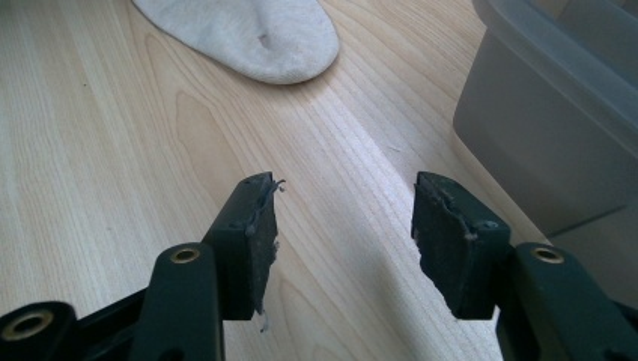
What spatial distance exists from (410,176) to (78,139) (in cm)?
19.0

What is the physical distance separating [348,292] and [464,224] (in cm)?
8.1

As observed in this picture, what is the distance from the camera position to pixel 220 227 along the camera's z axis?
7.2 centimetres

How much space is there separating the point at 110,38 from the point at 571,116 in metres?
0.262

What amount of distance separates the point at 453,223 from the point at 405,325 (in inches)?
2.96

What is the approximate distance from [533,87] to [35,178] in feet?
0.805

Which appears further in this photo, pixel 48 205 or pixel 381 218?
pixel 48 205

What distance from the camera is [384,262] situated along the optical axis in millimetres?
144

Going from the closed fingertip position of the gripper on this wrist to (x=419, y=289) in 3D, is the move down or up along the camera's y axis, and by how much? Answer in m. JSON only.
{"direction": "down", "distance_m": 0.040}

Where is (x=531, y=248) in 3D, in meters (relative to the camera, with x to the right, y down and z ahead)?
(0.045, 0.014, 0.068)

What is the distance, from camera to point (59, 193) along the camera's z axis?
0.585 ft

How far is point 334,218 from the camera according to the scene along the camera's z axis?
15.5 cm

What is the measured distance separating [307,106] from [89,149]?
0.421 ft

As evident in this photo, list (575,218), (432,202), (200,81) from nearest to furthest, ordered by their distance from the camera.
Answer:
(432,202) < (575,218) < (200,81)

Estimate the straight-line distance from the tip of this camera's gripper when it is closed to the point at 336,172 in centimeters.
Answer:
5.3

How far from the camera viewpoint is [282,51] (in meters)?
0.191

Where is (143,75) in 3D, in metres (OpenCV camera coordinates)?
(-0.110, -0.066, 0.204)

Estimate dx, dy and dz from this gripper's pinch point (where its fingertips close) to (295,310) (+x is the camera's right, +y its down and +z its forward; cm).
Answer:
(-1.9, 5.0, 2.8)

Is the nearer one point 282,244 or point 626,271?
point 626,271

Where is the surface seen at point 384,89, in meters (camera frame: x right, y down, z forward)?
(0.036, -0.050, 0.180)

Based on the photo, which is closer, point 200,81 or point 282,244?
point 282,244

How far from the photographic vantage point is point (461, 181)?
155 millimetres

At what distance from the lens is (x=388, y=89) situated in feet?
0.591

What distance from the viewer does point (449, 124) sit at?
0.551ft

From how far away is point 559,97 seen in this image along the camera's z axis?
98 mm

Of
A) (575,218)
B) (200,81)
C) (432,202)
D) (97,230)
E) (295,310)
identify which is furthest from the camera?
(200,81)

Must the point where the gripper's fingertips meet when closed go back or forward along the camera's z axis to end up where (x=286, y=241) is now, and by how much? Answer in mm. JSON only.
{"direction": "forward", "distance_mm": 41}
